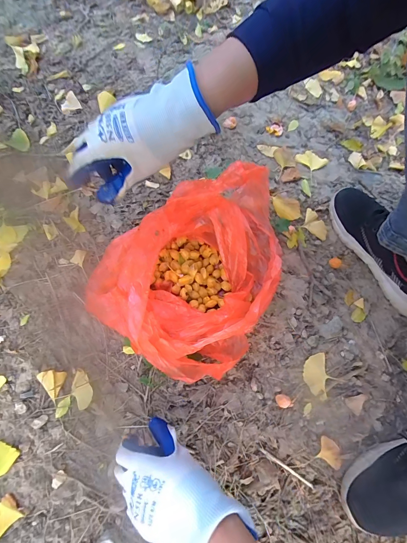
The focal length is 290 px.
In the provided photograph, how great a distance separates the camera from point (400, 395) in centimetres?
46.9

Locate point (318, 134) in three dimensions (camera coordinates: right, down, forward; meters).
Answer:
(0.268, -0.313, 0.699)

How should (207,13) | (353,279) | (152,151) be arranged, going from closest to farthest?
(152,151)
(353,279)
(207,13)

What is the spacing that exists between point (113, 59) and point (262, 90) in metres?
0.598

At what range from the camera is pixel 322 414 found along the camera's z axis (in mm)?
444

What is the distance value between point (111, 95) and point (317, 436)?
0.818 metres

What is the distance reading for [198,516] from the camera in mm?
255

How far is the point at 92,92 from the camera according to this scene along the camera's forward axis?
2.391 ft

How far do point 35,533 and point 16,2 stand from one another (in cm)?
127.1

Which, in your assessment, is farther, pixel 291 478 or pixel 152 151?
pixel 291 478

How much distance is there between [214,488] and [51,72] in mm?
914

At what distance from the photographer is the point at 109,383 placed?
433 mm

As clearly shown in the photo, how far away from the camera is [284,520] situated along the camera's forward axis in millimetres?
381

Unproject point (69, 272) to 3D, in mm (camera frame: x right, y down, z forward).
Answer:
(-237, 5, 521)

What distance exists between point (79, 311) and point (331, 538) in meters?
0.506

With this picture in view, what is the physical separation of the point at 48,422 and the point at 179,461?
9.14 inches

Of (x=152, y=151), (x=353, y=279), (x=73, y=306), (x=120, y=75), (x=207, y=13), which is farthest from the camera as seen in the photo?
(x=207, y=13)

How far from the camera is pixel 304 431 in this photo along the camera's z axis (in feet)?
1.396

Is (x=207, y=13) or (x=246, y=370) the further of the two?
(x=207, y=13)

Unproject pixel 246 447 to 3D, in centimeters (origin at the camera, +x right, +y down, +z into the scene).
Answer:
(6.2, 25.7, 40.4)

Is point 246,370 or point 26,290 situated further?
point 26,290

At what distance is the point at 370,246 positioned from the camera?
51.8 cm

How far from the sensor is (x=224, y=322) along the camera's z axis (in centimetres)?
39.6
